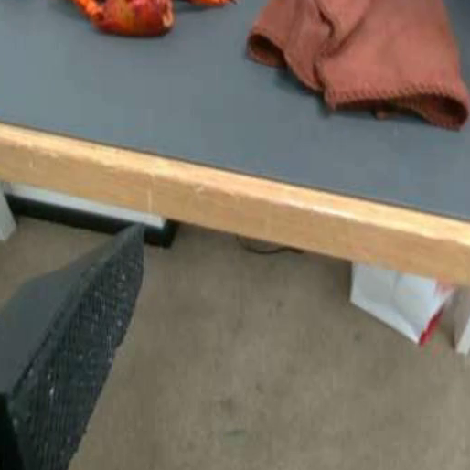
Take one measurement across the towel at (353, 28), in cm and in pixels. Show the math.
Real size ≈ 13.1 cm
Opposite edges: (263, 7), (458, 53)
Size in pixels = √((458 - 263)² + (53 - 7)²) = 200 px
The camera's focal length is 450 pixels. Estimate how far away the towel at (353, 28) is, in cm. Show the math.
Depth = focal length · real size / size in pixels = 450 · 13.1 / 200 = 29.5 cm
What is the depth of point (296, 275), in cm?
115.0
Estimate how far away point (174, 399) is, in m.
0.929
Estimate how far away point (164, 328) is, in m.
1.030
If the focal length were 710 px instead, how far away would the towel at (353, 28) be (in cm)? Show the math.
Depth = focal length · real size / size in pixels = 710 · 13.1 / 200 = 46.5 cm
